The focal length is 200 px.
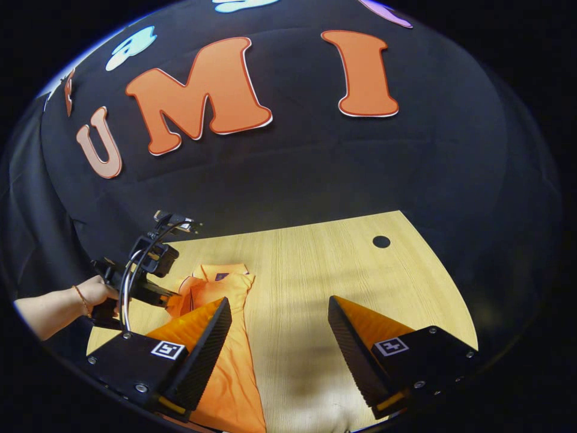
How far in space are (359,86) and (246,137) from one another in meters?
0.305

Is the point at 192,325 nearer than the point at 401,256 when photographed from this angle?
Yes

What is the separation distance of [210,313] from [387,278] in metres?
0.418

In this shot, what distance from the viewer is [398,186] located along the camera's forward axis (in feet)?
1.690

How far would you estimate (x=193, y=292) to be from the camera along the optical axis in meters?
0.432

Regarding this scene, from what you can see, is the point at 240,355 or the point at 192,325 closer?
the point at 192,325

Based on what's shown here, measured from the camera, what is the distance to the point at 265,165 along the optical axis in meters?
0.478

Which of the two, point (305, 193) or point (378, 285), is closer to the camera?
point (378, 285)

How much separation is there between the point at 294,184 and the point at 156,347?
50.7 cm

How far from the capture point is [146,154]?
42.2 centimetres

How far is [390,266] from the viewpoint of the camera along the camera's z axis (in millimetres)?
420

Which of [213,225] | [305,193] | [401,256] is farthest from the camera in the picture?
[213,225]

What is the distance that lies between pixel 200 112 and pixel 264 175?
0.838ft

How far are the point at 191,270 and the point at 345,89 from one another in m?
0.710

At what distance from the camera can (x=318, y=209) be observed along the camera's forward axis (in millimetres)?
594

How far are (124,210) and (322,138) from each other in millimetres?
787

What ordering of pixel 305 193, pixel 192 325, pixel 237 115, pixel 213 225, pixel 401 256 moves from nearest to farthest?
pixel 192 325 < pixel 237 115 < pixel 401 256 < pixel 305 193 < pixel 213 225

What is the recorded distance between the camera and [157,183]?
0.503m

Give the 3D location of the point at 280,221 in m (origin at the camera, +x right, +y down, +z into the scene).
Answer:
(-0.024, 0.019, 0.629)

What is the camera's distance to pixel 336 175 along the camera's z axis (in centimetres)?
50.0

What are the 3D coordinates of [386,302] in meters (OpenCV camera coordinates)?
(0.216, 0.208, 0.338)

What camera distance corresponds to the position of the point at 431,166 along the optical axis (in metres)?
0.444

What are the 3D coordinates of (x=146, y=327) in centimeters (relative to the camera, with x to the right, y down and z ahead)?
(-37.7, 34.0, 32.4)
